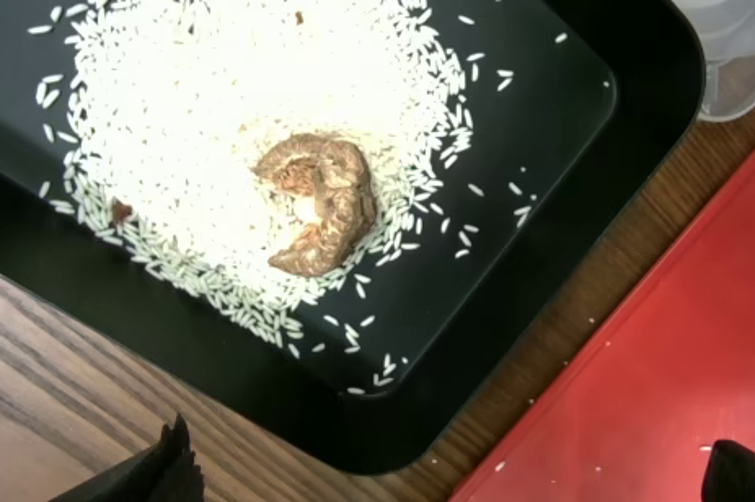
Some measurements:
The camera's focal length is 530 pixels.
| fingertip-to-red tray at (750, 351) distance | 21 cm. |
| the black tray at (460, 305) distance (gripper tips) | 12 cm. |
